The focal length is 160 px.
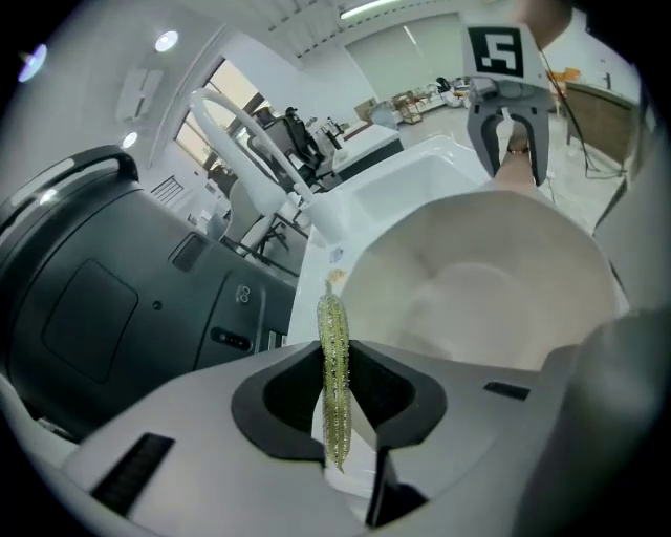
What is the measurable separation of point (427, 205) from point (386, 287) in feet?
0.468

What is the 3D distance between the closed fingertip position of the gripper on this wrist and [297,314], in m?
0.186

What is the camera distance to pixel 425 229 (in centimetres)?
22.5

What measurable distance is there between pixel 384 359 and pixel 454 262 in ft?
0.735

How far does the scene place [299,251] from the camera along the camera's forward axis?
5.733ft

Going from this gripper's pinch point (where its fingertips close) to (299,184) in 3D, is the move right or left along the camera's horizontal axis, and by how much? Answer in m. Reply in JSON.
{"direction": "left", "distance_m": 0.078}

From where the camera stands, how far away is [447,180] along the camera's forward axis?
328 millimetres

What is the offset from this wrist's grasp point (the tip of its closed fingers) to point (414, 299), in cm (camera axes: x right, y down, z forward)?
(11.9, 0.0, 12.3)

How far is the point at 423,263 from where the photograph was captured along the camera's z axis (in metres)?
0.245

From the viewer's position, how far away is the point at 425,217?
8.60 inches

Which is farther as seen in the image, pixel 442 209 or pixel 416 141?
pixel 416 141

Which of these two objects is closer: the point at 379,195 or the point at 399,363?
the point at 399,363

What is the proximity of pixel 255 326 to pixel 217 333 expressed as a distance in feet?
0.307

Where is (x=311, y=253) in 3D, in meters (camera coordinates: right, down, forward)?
(-0.055, -0.031, 0.379)

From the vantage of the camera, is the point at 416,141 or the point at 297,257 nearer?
the point at 297,257

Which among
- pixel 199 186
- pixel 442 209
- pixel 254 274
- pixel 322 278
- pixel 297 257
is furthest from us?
pixel 199 186

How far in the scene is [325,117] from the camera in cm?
314.2

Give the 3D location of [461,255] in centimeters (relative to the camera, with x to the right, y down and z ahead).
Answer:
(19.5, -1.6, 20.5)

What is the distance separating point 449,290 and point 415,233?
0.336ft

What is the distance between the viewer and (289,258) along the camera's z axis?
177.0 centimetres

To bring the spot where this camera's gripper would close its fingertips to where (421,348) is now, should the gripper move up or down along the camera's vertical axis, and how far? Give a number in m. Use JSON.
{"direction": "down", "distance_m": 0.054}

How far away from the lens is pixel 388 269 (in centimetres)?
25.5

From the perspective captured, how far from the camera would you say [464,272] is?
20.1 cm

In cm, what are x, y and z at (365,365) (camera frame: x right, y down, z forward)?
(1.7, 5.4, 7.8)

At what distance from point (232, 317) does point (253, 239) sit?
0.945 metres

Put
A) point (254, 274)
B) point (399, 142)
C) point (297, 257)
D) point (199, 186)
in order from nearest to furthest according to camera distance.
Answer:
point (254, 274), point (399, 142), point (297, 257), point (199, 186)

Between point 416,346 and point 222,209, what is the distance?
11.499ft
